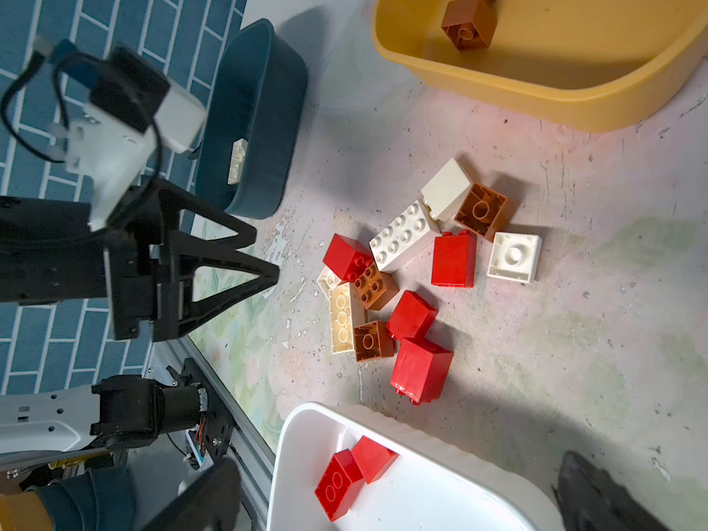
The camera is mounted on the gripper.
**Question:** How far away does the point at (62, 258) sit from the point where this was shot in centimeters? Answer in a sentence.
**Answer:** The range from the camera to the point at (62, 258) is 20.3 cm.

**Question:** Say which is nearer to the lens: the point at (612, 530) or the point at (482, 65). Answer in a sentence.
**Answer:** Between the point at (612, 530) and the point at (482, 65), the one closer to the camera is the point at (612, 530).

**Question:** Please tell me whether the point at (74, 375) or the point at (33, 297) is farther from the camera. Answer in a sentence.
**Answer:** Comparing the point at (33, 297) and the point at (74, 375), the more distant object is the point at (74, 375).

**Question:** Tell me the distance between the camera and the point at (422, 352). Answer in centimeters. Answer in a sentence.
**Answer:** The distance between the camera and the point at (422, 352) comes out to 24.8 cm.

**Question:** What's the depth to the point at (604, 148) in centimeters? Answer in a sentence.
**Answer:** The point at (604, 148) sits 20.6 cm from the camera.

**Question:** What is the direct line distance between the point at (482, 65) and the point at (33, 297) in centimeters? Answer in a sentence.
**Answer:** distance from the point at (482, 65) to the point at (33, 297) is roughly 35.1 cm

